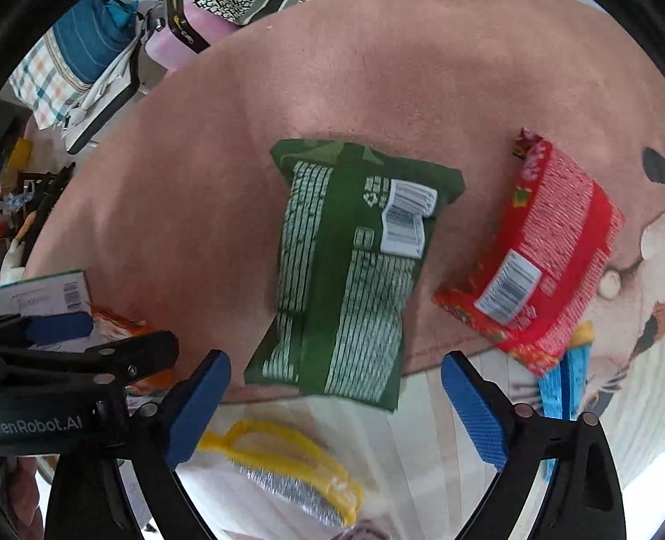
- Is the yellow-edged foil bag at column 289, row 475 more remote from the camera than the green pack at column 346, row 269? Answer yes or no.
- yes
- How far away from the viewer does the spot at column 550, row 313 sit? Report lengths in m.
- 0.088 metres
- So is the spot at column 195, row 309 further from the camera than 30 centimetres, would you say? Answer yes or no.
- no
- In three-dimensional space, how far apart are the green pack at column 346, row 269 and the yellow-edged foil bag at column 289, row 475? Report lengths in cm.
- 12.5 centimetres
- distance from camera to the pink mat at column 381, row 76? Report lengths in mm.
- 112 millimetres
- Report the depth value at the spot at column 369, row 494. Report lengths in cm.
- 15.3 centimetres
